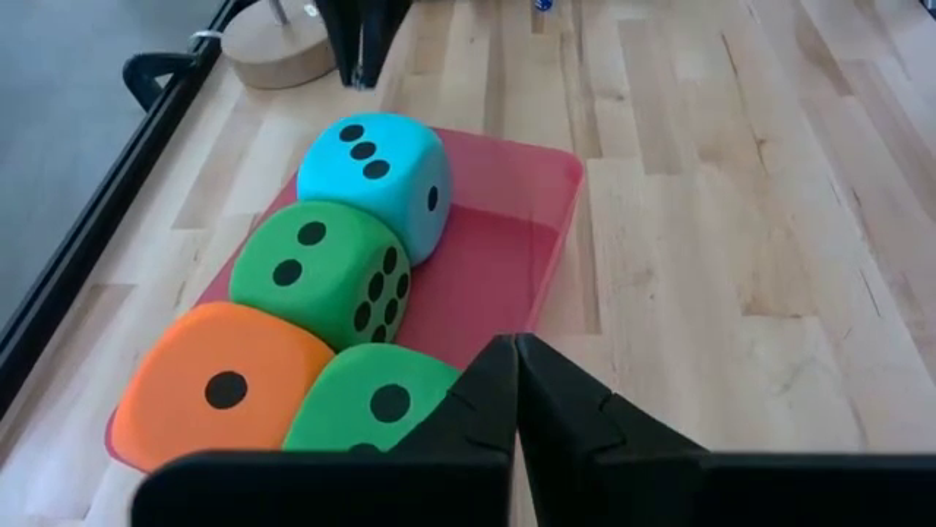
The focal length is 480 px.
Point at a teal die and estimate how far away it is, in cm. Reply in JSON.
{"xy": [375, 167], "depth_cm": 29.1}
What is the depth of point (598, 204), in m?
0.358
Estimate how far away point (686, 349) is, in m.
0.288
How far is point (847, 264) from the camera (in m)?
0.306
